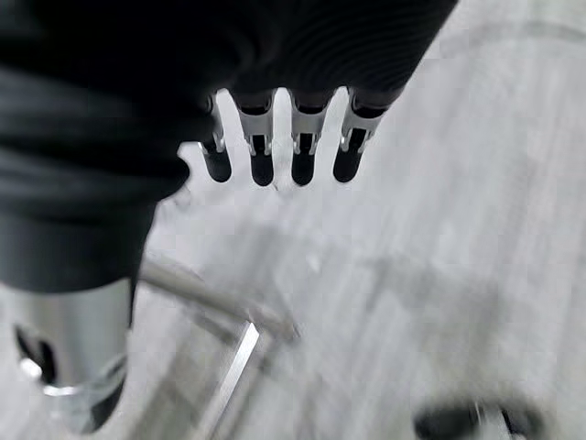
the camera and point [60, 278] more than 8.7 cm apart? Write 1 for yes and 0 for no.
0
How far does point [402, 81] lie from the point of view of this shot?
10.6 cm
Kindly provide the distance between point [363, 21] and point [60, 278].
9.7 cm
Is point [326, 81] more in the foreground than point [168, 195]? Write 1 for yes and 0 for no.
0
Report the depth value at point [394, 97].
11.8 cm
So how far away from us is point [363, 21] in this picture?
7.6 cm
